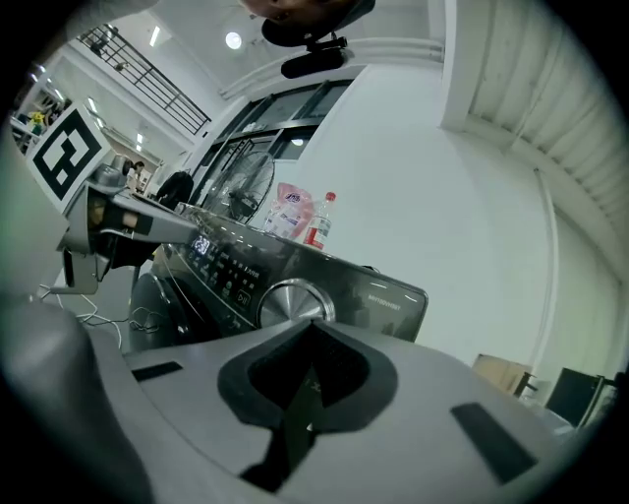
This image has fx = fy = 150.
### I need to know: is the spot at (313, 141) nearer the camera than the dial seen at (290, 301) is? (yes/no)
No

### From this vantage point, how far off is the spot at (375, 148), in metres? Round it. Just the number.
1.01

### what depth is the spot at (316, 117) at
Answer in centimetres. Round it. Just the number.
177

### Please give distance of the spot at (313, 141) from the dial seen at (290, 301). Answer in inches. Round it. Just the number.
62

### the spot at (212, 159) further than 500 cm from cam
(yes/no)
No

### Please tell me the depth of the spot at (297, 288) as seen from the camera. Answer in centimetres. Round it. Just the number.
12

